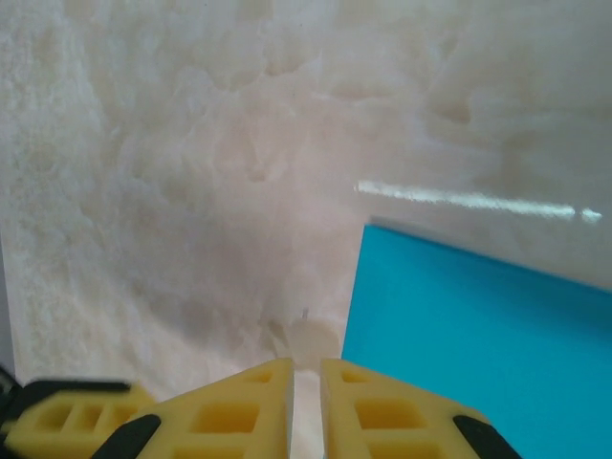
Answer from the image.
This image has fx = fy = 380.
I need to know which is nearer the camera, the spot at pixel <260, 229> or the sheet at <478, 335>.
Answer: The sheet at <478, 335> is the nearer one.
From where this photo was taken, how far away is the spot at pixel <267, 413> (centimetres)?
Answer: I'd say 6.5 centimetres.
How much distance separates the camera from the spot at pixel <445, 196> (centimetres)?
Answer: About 11.6 centimetres from the camera.
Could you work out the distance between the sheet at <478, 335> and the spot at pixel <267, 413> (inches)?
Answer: Around 3.0 inches, point to point.
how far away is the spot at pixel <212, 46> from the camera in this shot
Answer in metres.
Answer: Estimated at 0.174 metres.
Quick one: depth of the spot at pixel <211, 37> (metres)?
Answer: Estimated at 0.174 metres.
